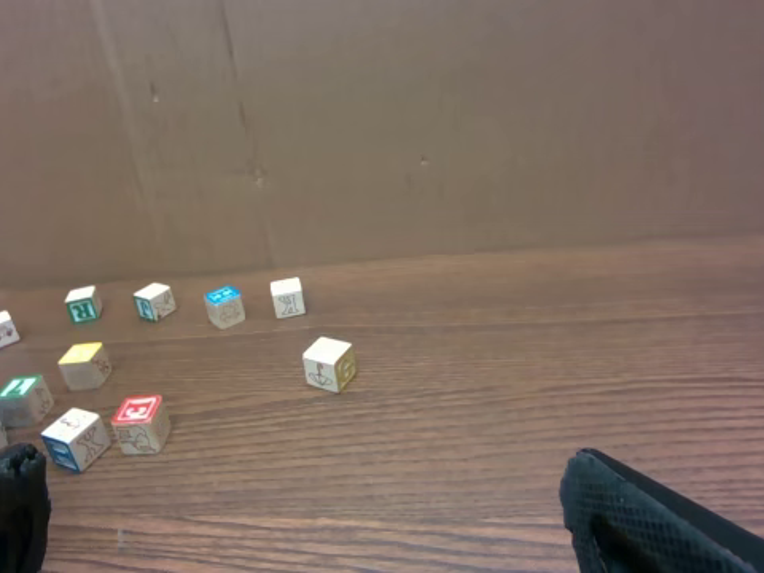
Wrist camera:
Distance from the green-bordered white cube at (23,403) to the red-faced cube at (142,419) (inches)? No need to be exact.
about 5 inches
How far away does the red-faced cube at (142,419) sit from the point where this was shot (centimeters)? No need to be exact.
about 37 centimeters
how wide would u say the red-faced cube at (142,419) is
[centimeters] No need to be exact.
about 4 centimeters
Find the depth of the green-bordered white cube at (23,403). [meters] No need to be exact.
about 0.42 meters
